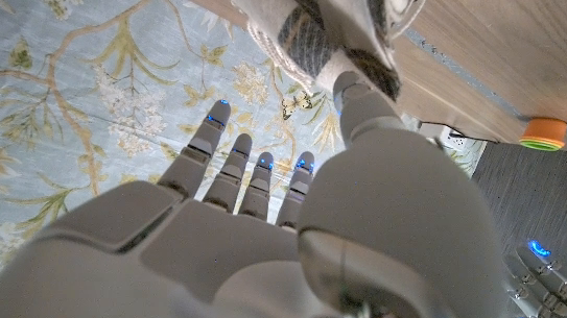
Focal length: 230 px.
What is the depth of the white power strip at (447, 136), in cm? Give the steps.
Physical size ≈ 16.3 cm
Edge pixels: (421, 124), (466, 145)
Size in the image = √((466 − 421)² + (145 − 124)²) = 50 px
Distance from the camera = focal length × physical size / size in the image = 230 × 16.3 / 50 = 75.0 cm
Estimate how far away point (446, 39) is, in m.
0.298
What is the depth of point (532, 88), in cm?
35.1
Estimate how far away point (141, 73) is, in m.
0.430
